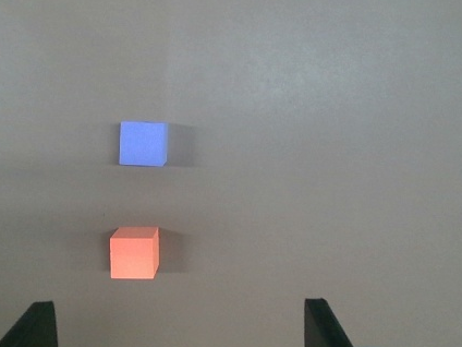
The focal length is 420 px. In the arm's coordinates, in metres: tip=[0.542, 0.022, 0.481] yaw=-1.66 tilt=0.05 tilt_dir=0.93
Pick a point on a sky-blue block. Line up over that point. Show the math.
Sky-blue block: pixel (142, 140)
Going straight down, the gripper lands at: (211, 163)
Offset right in the image ≈ -0.094 m
Offset up in the image ≈ 0.041 m
Image right, in the arm's axes = (cos(yaw), sin(yaw)) = (cos(-1.66), sin(-1.66)) = (-0.089, -0.996)
Image up, in the arm's axes = (-sin(yaw), cos(yaw)) = (0.996, -0.089)
Move = offset right × image right + offset up × image up = -0.094 × (-0.089, -0.996) + 0.041 × (0.996, -0.089) = (0.049, 0.090) m
New position = tip + move = (0.542, 0.022) + (0.049, 0.090) = (0.591, 0.112) m
Distance to move = √(0.049² + 0.090²) = 0.102 m
Lined up to begin with (within 0.02 m)? 0.102 ≥ 0.02, so no
